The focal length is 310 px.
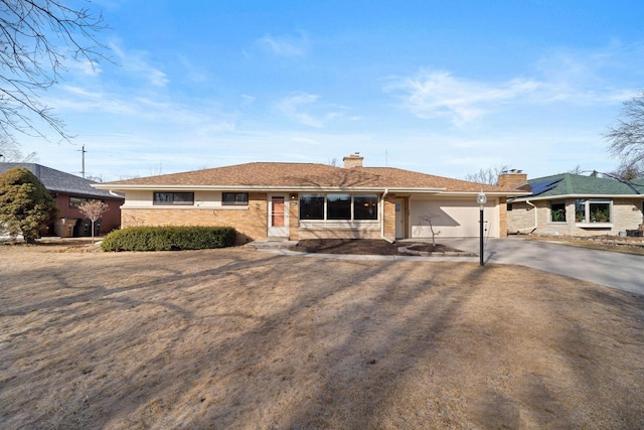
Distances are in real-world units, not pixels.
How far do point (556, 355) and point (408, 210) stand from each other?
1316 cm

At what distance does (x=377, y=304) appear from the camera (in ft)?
17.4

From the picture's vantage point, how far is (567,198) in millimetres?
18219

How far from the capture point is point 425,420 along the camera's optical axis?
7.81 feet

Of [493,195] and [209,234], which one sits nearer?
[209,234]

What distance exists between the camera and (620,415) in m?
2.44

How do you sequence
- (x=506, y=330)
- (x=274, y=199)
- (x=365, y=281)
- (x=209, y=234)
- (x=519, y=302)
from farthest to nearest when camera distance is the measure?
(x=274, y=199) > (x=209, y=234) > (x=365, y=281) > (x=519, y=302) > (x=506, y=330)

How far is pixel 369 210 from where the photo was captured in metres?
14.6

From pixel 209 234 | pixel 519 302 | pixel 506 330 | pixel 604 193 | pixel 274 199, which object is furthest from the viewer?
pixel 604 193

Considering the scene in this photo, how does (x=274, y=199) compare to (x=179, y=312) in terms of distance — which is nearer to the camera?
(x=179, y=312)

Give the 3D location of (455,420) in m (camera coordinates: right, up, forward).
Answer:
(1.02, -1.57, 2.37)

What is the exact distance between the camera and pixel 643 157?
18.5m

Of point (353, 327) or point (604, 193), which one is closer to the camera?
point (353, 327)

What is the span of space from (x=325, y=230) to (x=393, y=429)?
40.0 ft

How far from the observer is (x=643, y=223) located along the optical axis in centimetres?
1836

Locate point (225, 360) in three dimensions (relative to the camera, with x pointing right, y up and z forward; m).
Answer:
(-1.06, -1.60, 3.41)

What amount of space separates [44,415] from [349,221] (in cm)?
1254

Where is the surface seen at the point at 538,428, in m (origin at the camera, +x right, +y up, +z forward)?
(1.60, -1.58, 2.29)

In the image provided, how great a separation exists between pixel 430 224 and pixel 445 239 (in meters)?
1.08

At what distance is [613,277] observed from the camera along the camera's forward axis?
728 centimetres

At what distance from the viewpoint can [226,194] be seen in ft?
47.0

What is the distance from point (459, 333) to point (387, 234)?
1054 centimetres

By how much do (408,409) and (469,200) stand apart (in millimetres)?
16177
